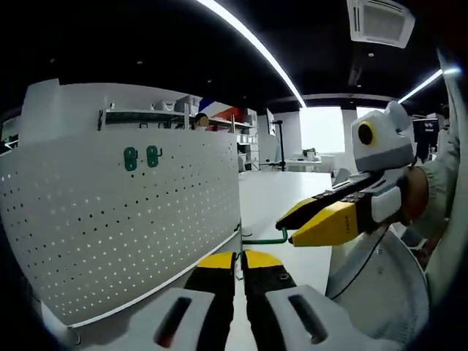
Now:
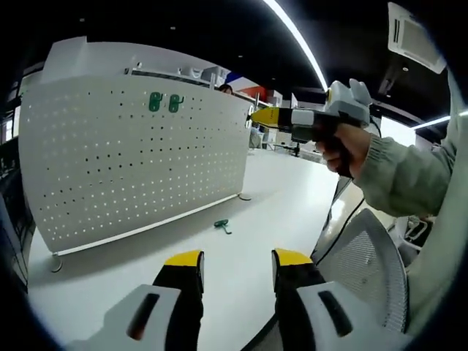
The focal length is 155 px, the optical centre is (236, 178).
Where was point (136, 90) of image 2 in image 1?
[107, 149]
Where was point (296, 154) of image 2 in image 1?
[282, 168]
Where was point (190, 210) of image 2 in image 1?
[194, 261]
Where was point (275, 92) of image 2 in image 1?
[248, 110]
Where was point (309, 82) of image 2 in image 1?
[280, 93]
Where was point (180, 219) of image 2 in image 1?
[187, 273]
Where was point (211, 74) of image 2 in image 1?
[184, 104]
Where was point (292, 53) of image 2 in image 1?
[258, 67]
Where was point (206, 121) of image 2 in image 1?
[191, 167]
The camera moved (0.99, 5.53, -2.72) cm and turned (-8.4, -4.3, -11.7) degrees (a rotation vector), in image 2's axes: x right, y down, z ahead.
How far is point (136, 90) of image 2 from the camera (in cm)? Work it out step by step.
Match in image 1: (107, 149)
Lens distortion: too large to triangulate
Depth ~ 22.9 cm
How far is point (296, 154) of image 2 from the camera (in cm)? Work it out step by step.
Match in image 1: (282, 168)
Lens distortion: small
With the camera's turn undone = (282, 168) rotated by (8.4, 4.3, 11.7) degrees = (299, 156)
Disparity in x = 299 - 296 = 3 px, too small to triangulate
Depth ~ 220.3 cm
